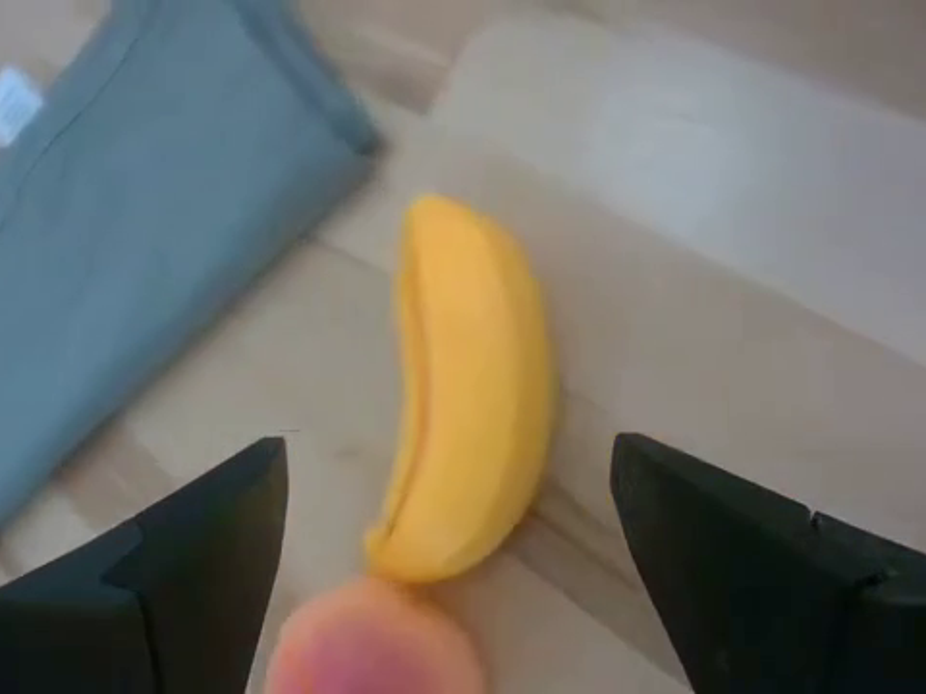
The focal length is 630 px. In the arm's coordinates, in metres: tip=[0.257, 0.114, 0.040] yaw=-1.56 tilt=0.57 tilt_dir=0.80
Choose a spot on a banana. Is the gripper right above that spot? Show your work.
Banana: at (473, 328)
Where the gripper would land: (496, 441)
Gap right in the image ≈ -0.005 m
Gap up in the image ≈ 0.025 m
Image right, in the arm's axes = (cos(yaw), sin(yaw)) = (cos(-1.56), sin(-1.56)) = (0.011, -1.000)
Image up, in the arm's axes = (-sin(yaw), cos(yaw)) = (1.000, 0.011)
Move = gap right × image right + gap up × image up = -0.005 × (0.011, -1.000) + 0.025 × (1.000, 0.011) = (0.025, 0.005) m
New position = tip + move = (0.257, 0.114) + (0.025, 0.005) = (0.282, 0.119) m
Length of the move = √(0.025² + 0.005²) = 0.025 m
Lined up (within 0.02 m)? 0.025 ≥ 0.02, so no
